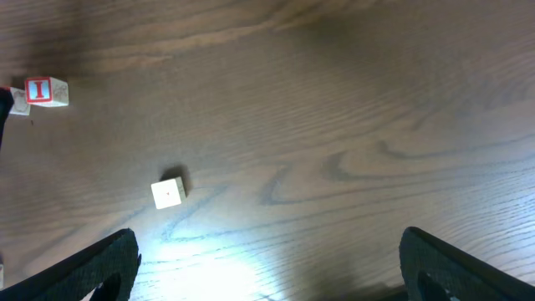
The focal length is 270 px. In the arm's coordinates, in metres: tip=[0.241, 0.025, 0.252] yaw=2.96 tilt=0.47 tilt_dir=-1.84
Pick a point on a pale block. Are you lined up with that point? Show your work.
Pale block: at (21, 107)
Spot straight below the gripper: (256, 183)
Gap right in the picture ~ -0.293 m
Gap up in the picture ~ 0.093 m
Picture right, in the arm's axes = (cos(yaw), sin(yaw)) = (cos(2.96), sin(2.96)) = (-0.984, 0.181)
Picture up, in the arm's axes = (-sin(yaw), cos(yaw)) = (-0.181, -0.984)
Move = gap right * picture right + gap up * picture up = -0.293 * (-0.984, 0.181) + 0.093 * (-0.181, -0.984) = (0.271, -0.145) m
New position = tip + move = (0.241, 0.025) + (0.271, -0.145) = (0.512, -0.120) m
Distance to move = sqrt(0.271**2 + (-0.145)**2) = 0.307 m
Lined up (within 0.02 m)? 0.307 >= 0.02, so no
